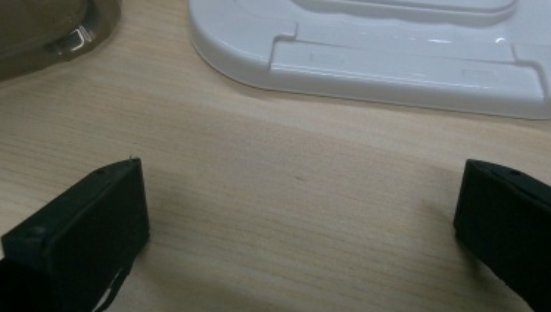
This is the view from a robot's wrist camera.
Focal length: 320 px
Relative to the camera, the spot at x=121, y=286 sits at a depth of 0.09 m.
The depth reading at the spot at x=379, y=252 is 0.09 m.
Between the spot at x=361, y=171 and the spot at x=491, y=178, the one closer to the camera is the spot at x=491, y=178.
